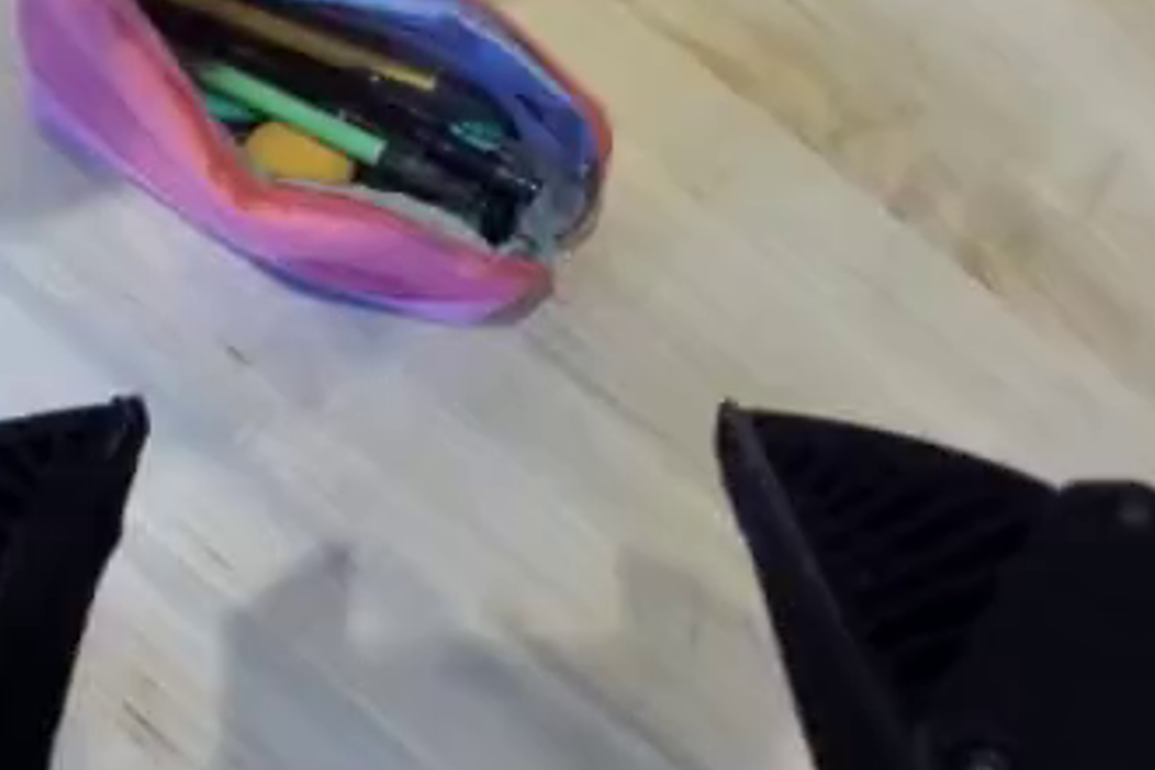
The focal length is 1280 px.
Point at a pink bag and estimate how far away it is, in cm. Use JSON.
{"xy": [390, 257], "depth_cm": 42.4}
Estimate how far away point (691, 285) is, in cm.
50.7
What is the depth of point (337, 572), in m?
0.481
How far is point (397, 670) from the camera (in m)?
0.476
